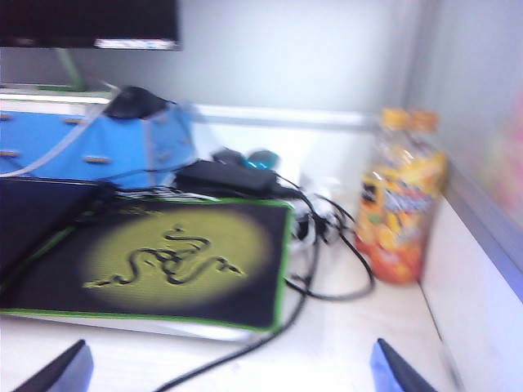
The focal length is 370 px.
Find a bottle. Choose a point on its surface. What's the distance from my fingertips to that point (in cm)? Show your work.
Where the fingertips would meet: at (231, 339), depth ~ 9.6 cm
Bottle: at (404, 175), depth ~ 42.7 cm
Ahead = object depth - fingertip depth = 42.7 - 9.6 = 33.1 cm
Right of the fingertips ~ 16.7 cm
Down from the fingertips ~ -5.9 cm
Total distance = sqrt(ahead**2 + right**2 + down**2) = sqrt(33.1**2 + 16.7**2 + (-5.9)**2) = 37.5 cm
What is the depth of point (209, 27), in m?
0.69
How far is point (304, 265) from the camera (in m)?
0.53
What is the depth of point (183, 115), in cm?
69.7
